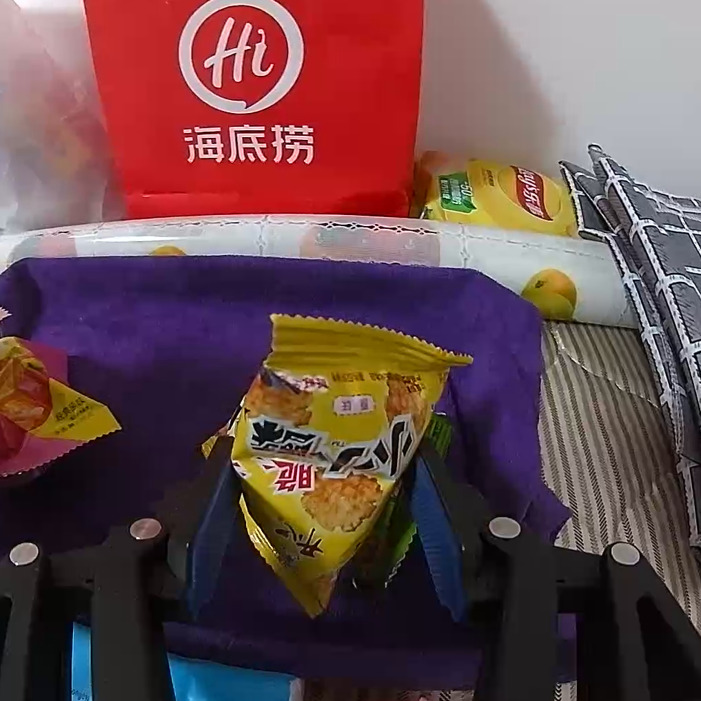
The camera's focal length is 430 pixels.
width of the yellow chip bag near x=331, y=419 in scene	4 centimetres
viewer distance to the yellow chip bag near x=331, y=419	10 centimetres
